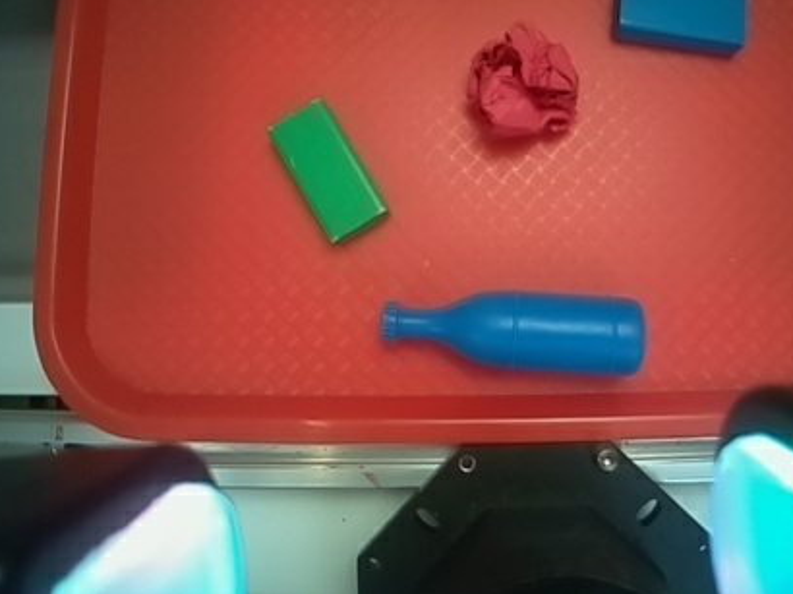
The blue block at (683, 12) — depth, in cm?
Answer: 29.0
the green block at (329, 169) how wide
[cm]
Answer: 2.9
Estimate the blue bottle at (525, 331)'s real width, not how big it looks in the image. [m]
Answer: 0.032
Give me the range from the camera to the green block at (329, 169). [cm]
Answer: 27.9
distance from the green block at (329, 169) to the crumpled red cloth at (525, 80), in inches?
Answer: 3.7
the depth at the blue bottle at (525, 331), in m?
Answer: 0.259
